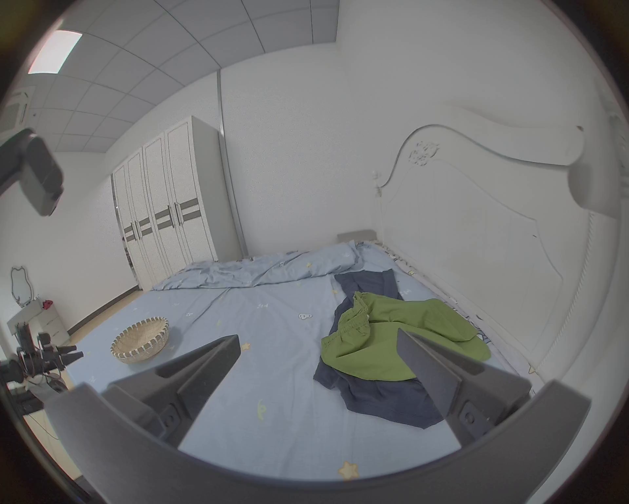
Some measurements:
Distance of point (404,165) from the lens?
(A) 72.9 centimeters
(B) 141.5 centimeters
A
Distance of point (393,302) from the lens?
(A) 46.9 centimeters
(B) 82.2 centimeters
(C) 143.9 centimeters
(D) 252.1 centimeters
A
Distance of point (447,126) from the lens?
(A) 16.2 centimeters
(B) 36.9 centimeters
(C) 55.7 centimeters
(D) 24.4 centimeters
B
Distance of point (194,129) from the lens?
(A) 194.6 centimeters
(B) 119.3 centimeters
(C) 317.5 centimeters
B
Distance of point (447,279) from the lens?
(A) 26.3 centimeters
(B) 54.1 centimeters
B
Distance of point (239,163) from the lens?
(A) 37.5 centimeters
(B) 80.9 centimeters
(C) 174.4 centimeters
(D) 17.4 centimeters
C
